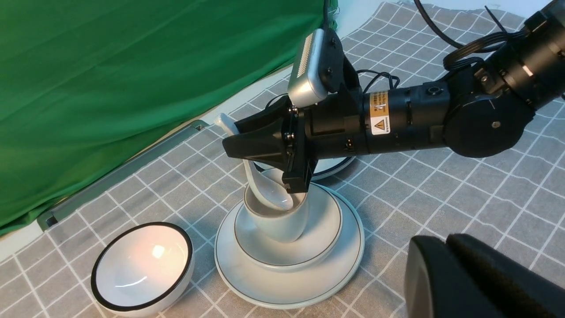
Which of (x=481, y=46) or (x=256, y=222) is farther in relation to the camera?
(x=256, y=222)

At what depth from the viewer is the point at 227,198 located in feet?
1.855

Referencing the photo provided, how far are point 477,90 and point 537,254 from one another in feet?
0.802

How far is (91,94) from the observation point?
582 mm

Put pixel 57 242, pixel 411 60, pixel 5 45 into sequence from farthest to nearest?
pixel 411 60, pixel 57 242, pixel 5 45

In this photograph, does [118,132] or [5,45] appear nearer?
[5,45]

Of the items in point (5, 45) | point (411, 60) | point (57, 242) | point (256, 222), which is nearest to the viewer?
point (256, 222)

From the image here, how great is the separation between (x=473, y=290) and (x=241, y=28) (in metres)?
0.695

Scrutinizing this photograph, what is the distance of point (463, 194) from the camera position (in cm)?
51.5

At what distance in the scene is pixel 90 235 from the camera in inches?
21.52

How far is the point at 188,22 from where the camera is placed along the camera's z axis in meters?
0.644

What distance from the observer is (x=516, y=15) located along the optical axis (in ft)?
2.691

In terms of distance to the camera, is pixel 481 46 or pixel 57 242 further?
pixel 57 242

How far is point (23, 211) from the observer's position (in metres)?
0.579

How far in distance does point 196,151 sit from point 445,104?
42.6 cm

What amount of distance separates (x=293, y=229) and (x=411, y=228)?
0.154m

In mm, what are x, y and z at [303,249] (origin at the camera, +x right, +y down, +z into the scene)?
(23, 99, 461)

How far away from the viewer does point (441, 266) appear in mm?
97

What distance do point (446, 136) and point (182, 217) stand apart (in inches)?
14.39

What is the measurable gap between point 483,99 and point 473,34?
23.21 inches

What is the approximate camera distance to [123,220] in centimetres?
55.9

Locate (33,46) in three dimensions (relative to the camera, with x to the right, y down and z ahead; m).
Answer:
(-0.318, -0.149, 0.509)

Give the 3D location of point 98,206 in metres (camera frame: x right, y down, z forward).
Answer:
(-0.270, 0.063, 0.583)
